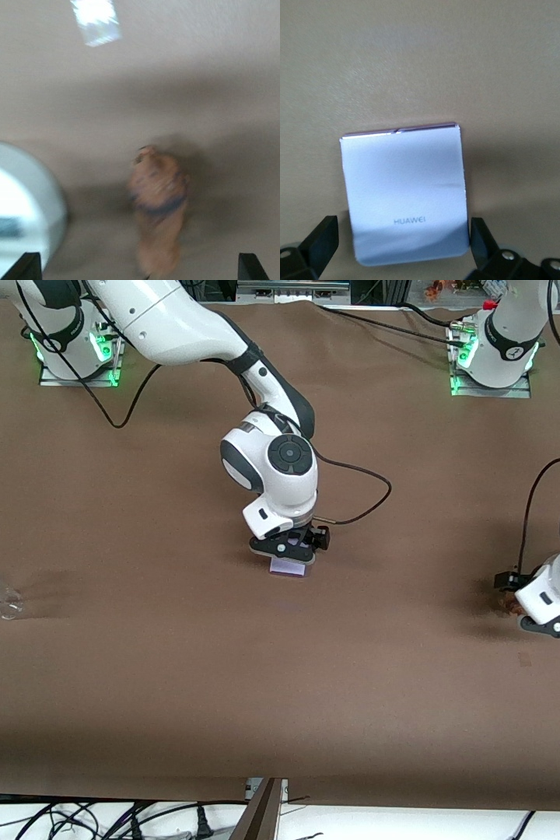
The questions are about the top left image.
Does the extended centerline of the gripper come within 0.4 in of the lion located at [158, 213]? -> no
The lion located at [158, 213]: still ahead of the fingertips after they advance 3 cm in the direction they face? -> no
